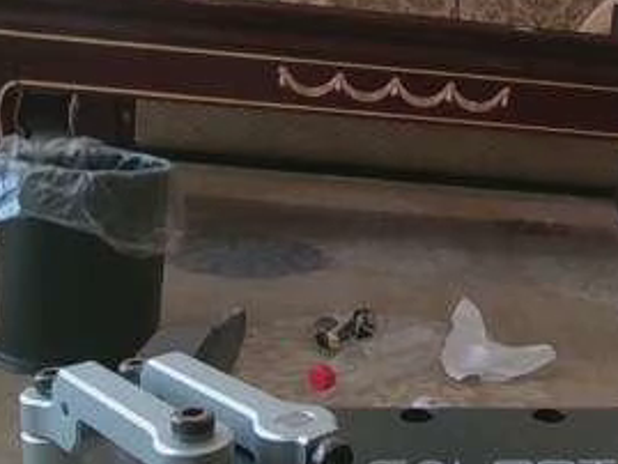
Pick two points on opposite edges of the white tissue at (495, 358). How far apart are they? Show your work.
True span ≈ 12.4 cm
Opposite edges: (449, 333), (526, 375)
Span in pixels = sqrt((526 - 449)^2 + (375 - 333)^2) = 88 px
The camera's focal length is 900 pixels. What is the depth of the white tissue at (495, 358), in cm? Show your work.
Depth = focal length * true span / span in pixels = 900 * 12.4 / 88 = 126.8 cm
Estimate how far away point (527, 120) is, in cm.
176.7
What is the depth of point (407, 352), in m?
1.326
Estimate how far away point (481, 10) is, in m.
3.380
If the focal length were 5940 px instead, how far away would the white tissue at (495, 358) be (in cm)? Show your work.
Depth = focal length * true span / span in pixels = 5940 * 12.4 / 88 = 837.0 cm
